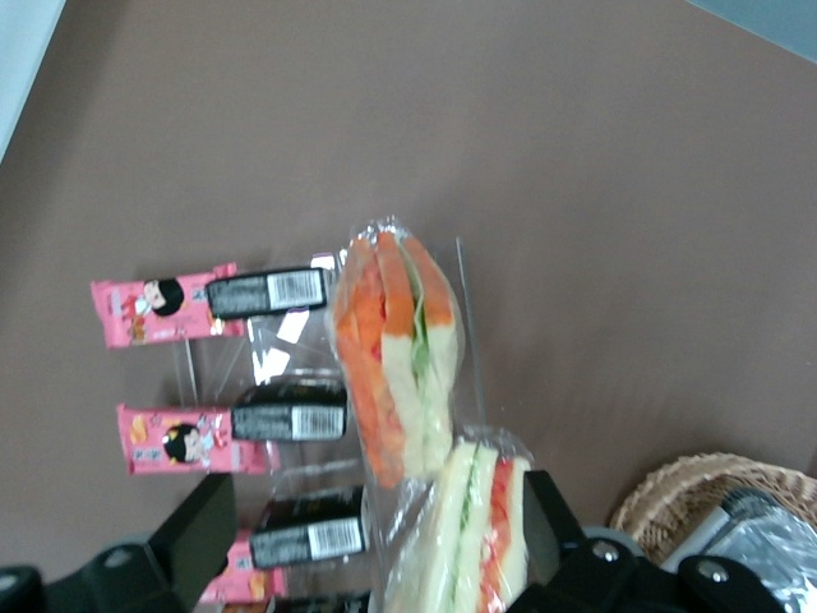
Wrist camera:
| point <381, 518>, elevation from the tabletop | 14.0 cm |
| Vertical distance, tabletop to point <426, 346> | 25.0 cm |
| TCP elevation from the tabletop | 29.5 cm |
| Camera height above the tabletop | 44.7 cm |
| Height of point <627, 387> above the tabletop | 0.0 cm |
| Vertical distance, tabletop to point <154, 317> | 6.5 cm |
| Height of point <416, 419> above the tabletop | 20.5 cm |
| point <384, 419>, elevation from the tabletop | 20.9 cm |
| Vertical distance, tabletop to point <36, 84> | 0.0 cm |
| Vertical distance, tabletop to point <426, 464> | 16.6 cm |
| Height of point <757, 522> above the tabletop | 8.2 cm |
